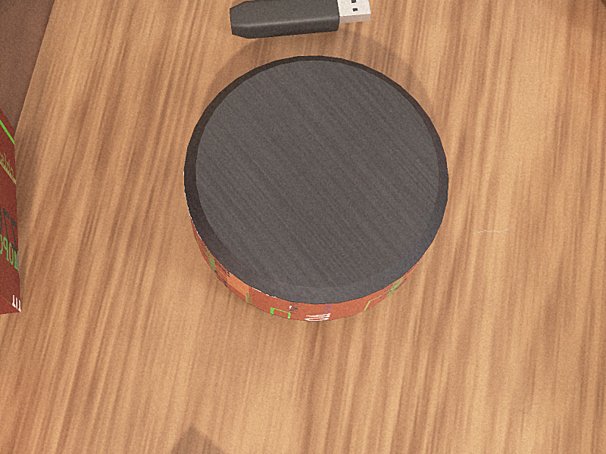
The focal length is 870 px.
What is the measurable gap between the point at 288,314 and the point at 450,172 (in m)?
0.081

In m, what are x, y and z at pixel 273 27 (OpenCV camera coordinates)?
(-0.011, -0.073, 0.320)

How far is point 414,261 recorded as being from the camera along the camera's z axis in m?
0.272

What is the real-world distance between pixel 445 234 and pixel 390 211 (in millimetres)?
43

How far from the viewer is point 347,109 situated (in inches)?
11.13

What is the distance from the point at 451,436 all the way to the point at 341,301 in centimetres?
6.3

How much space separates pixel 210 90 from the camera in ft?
1.052

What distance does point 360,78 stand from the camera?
286 millimetres

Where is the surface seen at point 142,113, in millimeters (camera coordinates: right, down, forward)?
(-58, -41, 316)

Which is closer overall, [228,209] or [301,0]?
[228,209]

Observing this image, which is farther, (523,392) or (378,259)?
(523,392)

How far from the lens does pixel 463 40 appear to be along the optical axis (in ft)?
1.091

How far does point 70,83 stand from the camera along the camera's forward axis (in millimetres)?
319

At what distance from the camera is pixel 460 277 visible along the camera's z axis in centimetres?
30.4

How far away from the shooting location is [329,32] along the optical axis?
0.330 metres

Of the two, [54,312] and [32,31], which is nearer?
[54,312]

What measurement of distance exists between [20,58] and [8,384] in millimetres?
120
